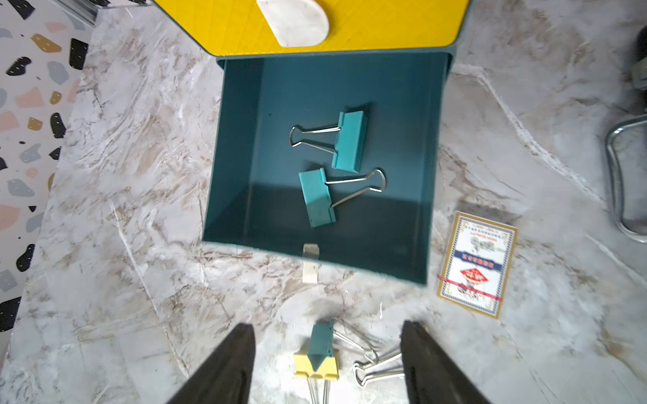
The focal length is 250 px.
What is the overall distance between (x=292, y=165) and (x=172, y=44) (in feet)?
1.179

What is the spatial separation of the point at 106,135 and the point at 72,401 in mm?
399

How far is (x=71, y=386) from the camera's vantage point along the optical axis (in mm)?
403

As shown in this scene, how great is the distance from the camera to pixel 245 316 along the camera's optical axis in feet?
1.103

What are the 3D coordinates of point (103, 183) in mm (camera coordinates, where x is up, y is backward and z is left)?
(31, -434, 380)

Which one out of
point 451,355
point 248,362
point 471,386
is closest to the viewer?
point 471,386

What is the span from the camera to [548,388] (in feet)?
0.795

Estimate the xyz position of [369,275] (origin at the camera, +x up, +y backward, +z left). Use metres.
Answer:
(-0.081, -0.299, -0.055)

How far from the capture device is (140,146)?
16.56 inches

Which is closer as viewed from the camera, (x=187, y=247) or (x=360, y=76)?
(x=360, y=76)

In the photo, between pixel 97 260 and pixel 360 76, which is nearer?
pixel 360 76

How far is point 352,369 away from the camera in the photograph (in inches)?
11.54

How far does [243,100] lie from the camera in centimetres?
24.7

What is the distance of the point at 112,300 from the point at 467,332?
50.2cm

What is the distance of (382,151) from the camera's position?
9.31 inches

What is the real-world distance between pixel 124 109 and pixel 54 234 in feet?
0.794

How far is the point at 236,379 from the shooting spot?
0.081 metres

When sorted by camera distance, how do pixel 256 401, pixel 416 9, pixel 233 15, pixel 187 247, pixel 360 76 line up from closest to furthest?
1. pixel 416 9
2. pixel 233 15
3. pixel 360 76
4. pixel 256 401
5. pixel 187 247

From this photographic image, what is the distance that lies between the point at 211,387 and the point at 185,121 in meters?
0.421

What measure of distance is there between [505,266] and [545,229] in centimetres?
6.1

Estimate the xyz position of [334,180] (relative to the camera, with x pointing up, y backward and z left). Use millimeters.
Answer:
(20, -245, -11)

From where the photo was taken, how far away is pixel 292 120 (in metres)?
0.262

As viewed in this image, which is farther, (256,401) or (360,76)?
(256,401)
